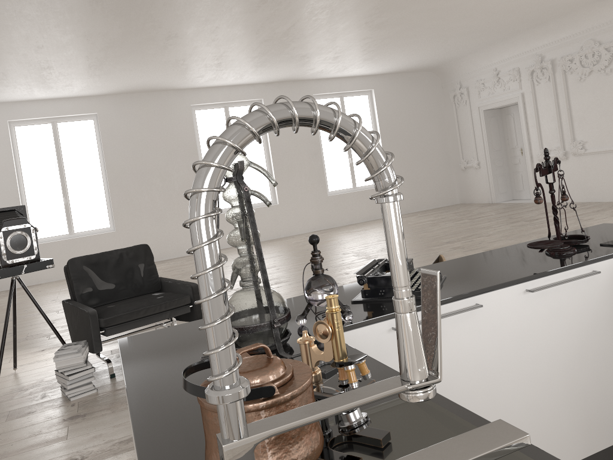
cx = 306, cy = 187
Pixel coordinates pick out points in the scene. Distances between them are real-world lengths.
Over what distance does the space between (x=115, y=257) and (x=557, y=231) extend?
13.5 feet

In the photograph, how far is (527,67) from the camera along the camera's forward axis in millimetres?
12057

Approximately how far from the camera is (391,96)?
14.4 meters

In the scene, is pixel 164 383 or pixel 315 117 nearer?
pixel 315 117

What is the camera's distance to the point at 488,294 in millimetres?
2002

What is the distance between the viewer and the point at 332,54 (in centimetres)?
1093

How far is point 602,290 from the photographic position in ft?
7.30

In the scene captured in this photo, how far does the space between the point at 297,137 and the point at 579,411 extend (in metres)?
11.4

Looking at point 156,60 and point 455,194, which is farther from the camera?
point 455,194

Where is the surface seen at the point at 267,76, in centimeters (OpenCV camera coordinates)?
(-90, -257, 1230)

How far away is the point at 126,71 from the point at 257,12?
138 inches

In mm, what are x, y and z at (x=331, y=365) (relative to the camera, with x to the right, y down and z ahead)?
(46, 322, 960)

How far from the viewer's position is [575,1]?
9.58m

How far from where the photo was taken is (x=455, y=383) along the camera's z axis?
1933 mm

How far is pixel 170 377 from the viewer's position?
152 centimetres

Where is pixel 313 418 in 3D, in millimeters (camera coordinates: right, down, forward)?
(6, 173, 396)

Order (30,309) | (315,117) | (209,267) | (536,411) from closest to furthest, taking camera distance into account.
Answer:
(209,267) → (315,117) → (536,411) → (30,309)

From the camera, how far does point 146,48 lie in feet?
28.1

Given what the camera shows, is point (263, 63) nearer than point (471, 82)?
Yes

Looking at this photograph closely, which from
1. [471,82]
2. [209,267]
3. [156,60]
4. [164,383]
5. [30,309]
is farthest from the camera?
[471,82]

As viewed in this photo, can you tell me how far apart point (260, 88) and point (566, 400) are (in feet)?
37.9

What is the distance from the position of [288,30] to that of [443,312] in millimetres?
7495

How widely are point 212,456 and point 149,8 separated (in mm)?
6841
